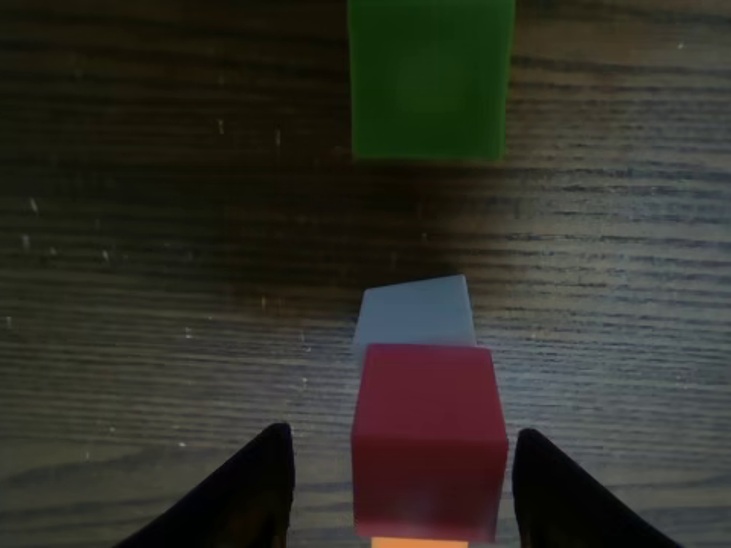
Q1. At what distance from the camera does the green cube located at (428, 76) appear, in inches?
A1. About 3.1 in

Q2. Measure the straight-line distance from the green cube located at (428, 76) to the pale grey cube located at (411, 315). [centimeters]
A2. About 5.3 cm

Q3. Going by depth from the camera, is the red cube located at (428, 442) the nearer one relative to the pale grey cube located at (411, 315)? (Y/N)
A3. Y

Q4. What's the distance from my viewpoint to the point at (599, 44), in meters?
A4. About 0.097 m

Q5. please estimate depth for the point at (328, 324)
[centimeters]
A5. About 13.2 cm

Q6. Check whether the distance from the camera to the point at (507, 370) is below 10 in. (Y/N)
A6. Y

